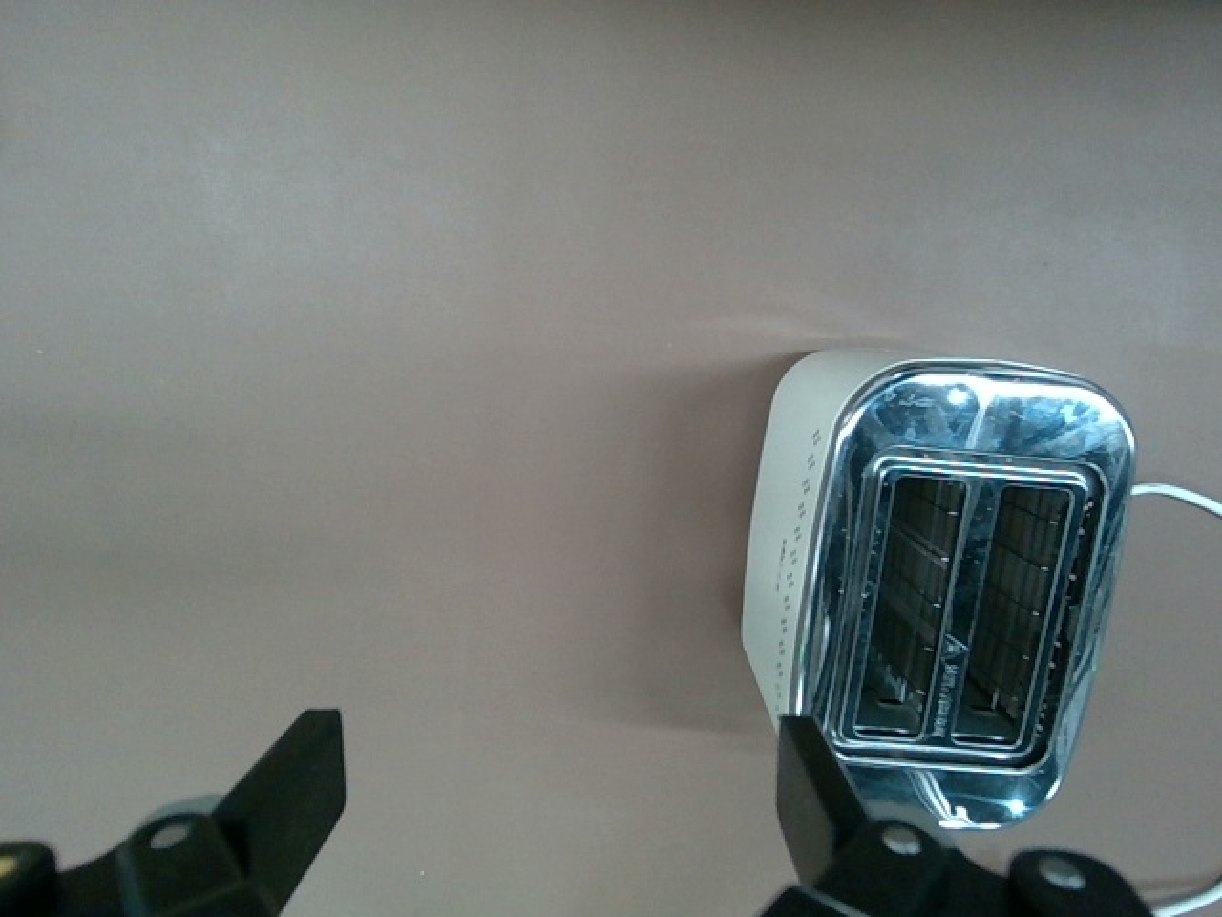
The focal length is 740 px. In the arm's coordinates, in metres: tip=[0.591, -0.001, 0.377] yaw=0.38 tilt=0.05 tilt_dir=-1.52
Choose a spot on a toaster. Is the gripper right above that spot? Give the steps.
Toaster: at (940, 511)
Going straight down, the gripper lands at: (604, 459)
Offset right in the picture ≈ 0.175 m
Offset up in the picture ≈ -0.002 m
Picture right, in the arm's axes = (cos(yaw), sin(yaw)) = (cos(0.38), sin(0.38)) = (0.929, 0.371)
Picture up, in the arm's axes = (-sin(yaw), cos(yaw)) = (-0.371, 0.929)
Move = offset right * picture right + offset up * picture up = 0.175 * (0.929, 0.371) + (-0.002) * (-0.371, 0.929) = (0.163, 0.063) m
New position = tip + move = (0.591, -0.001) + (0.163, 0.063) = (0.754, 0.062) m
Distance to move = sqrt(0.163^2 + 0.063^2) = 0.175 m
Lined up (within 0.02 m)? 0.175 >= 0.02, so no
